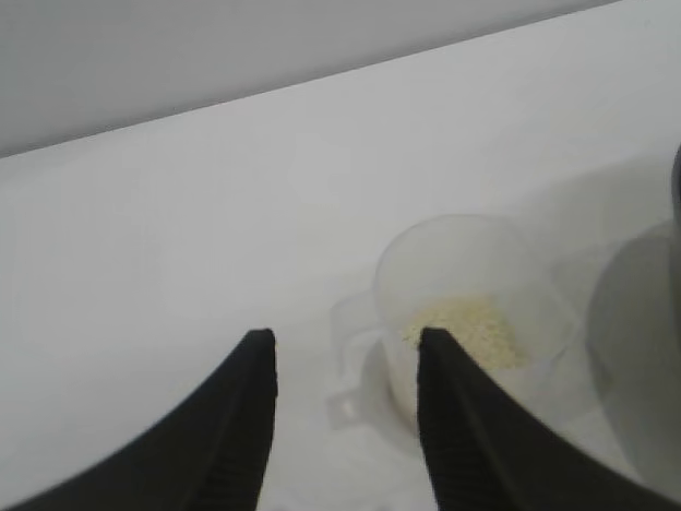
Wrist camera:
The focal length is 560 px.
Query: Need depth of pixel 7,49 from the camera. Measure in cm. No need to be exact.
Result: 38 centimeters
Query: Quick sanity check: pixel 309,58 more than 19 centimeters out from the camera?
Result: yes
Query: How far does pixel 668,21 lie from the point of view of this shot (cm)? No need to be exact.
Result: 46 centimeters
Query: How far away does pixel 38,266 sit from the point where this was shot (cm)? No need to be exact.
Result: 32 centimeters
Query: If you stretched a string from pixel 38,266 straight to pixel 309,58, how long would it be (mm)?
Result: 254 millimeters
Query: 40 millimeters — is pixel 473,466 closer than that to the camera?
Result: no
